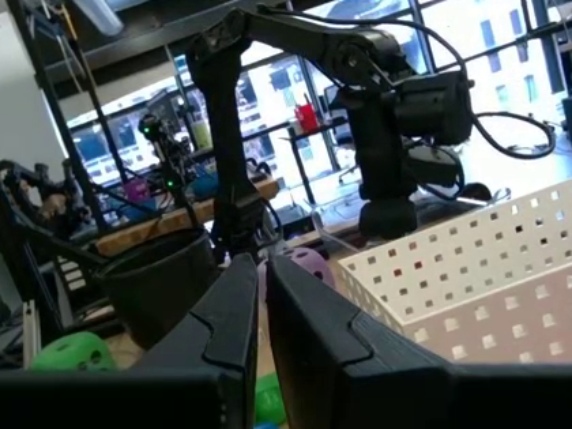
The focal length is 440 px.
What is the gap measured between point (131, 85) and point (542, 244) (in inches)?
163.33

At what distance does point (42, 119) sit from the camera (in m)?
3.230

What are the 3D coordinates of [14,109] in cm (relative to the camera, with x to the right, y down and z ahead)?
(-210.6, -81.4, 318.2)

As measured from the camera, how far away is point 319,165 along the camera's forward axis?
4098 mm

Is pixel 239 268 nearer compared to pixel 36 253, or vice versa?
pixel 239 268

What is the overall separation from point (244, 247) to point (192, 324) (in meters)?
0.696

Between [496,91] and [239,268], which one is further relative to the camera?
[496,91]

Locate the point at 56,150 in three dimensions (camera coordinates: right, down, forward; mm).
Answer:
(-1795, -501, 3267)

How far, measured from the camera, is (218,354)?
0.199 ft

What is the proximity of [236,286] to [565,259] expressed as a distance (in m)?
0.465

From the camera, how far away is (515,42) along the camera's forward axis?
163.94 inches

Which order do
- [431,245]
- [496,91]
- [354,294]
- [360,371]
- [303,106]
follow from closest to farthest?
[360,371] < [354,294] < [431,245] < [303,106] < [496,91]

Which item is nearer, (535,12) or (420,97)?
(420,97)

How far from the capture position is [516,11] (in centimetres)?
429.4

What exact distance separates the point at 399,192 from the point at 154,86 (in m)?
3.951

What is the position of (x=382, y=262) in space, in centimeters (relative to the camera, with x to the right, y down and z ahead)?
(8.7, 4.4, 42.8)

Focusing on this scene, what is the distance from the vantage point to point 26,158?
3.229 meters

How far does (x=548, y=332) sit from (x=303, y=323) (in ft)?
0.935

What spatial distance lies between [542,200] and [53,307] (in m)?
0.713

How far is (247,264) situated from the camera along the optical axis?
3.91 inches

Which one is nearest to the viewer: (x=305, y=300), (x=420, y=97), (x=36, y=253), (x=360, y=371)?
(x=360, y=371)

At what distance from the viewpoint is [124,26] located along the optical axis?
3.957m

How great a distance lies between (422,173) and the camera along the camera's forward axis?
1.827ft
